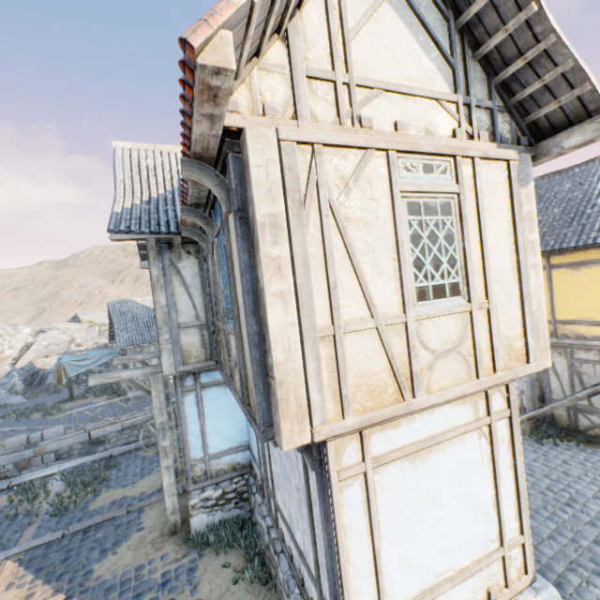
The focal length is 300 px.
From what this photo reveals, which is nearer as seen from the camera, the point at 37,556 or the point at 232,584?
the point at 232,584

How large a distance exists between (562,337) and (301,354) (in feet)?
34.4

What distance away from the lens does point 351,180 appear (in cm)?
309

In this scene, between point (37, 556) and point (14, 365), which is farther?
point (14, 365)

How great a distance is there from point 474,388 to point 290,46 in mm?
4272

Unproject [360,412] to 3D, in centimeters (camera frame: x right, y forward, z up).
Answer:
(62, 310, -116)

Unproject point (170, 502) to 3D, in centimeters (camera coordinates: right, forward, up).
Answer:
(-312, 721, -488)

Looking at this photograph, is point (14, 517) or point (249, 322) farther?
point (14, 517)

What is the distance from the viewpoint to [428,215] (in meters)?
3.50

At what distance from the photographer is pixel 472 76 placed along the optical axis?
3969mm

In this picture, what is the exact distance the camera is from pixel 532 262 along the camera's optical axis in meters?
4.17

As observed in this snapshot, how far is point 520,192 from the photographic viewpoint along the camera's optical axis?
4.05 meters

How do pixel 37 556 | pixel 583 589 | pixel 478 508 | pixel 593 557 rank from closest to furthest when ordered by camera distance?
1. pixel 478 508
2. pixel 583 589
3. pixel 593 557
4. pixel 37 556

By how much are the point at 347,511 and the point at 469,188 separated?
404 centimetres

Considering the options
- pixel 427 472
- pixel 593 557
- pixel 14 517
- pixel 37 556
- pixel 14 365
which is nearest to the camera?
pixel 427 472

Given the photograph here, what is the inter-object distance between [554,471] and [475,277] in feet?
25.7

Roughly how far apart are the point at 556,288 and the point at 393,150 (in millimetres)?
9420

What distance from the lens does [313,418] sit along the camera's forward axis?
286 centimetres

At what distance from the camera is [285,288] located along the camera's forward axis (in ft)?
9.29

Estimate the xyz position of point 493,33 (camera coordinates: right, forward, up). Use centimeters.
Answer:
(240, 372, 331)

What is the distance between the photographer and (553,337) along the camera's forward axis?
9.60 meters

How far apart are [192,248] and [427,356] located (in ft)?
18.1

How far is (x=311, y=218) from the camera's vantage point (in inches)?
116
